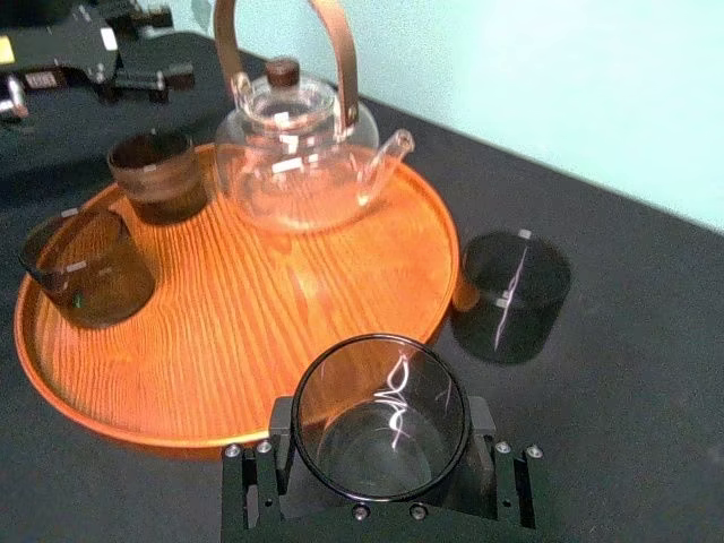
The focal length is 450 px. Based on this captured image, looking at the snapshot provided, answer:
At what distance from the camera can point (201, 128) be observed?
1.753 feet

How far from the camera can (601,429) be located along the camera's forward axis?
25.0 cm

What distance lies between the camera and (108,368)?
0.288 metres

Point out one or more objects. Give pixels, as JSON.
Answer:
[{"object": "glass", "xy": [380, 415]}]

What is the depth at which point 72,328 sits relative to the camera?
313 mm

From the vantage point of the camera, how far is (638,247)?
354 mm

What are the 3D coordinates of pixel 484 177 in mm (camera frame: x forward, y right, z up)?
(434, 117, 99)

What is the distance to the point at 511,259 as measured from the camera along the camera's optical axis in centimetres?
29.8

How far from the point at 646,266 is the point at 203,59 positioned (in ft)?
2.250

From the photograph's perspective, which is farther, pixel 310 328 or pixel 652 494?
pixel 310 328

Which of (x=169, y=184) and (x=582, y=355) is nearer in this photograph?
(x=582, y=355)

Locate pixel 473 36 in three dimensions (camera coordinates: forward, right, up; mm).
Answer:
(436, 107, 239)

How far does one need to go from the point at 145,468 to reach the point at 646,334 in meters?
0.321

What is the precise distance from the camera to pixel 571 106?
40.3 cm

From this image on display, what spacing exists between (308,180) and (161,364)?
166mm

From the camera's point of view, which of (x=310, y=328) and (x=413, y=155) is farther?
(x=413, y=155)

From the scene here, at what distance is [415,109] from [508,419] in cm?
40.3

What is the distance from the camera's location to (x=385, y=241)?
14.39 inches
